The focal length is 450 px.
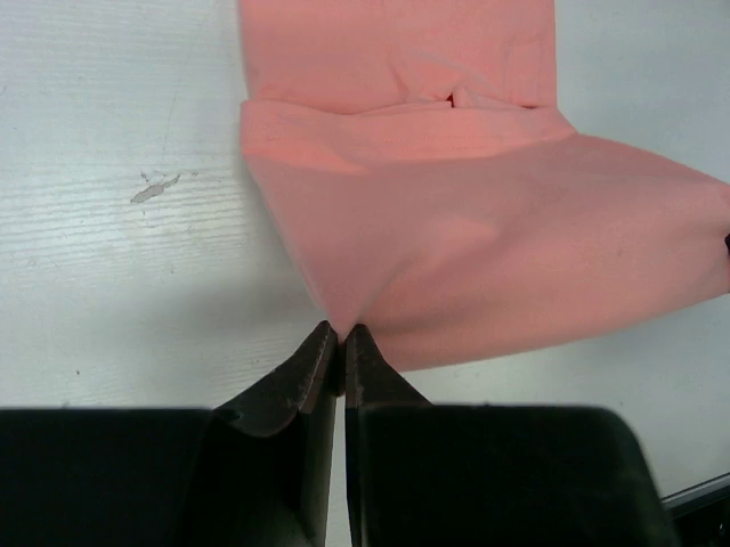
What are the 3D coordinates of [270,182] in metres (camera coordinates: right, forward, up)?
(-0.051, 0.252, 0.055)

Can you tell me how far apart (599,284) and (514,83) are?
18.4cm

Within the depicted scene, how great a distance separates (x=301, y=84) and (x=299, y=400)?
23.0 cm

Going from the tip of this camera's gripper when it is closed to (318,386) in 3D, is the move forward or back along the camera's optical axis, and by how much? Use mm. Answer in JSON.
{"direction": "back", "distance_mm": 59}

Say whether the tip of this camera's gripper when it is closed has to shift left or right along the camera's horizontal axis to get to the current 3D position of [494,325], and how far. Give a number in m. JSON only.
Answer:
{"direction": "right", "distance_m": 0.059}

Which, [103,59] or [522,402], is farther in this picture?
[522,402]

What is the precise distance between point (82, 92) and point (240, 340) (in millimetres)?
155

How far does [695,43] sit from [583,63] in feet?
0.411

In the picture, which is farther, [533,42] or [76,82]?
[533,42]

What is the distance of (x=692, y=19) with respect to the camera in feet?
1.225

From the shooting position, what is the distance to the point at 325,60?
26.8cm

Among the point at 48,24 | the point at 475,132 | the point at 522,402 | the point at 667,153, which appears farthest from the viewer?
the point at 667,153

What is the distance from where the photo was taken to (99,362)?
237mm

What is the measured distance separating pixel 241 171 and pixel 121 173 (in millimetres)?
63

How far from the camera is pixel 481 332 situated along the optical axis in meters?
0.177

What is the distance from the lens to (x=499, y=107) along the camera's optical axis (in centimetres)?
30.7

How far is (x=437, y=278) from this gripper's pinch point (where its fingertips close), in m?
0.045

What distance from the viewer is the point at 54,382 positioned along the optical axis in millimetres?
230

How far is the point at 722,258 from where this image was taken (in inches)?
8.60

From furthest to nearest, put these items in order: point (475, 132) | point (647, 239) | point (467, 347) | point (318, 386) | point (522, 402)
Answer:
point (522, 402)
point (475, 132)
point (647, 239)
point (467, 347)
point (318, 386)

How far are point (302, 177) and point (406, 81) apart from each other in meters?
0.097

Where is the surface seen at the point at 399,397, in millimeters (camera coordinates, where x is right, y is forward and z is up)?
(7, 84, -22)

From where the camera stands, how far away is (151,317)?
245 mm

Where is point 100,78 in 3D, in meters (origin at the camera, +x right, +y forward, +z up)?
(-0.137, 0.232, 0.107)

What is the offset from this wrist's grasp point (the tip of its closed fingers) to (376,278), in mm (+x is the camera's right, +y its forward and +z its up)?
(12, 17, 18)

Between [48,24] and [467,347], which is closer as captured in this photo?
[467,347]

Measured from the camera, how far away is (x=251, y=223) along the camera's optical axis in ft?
0.856
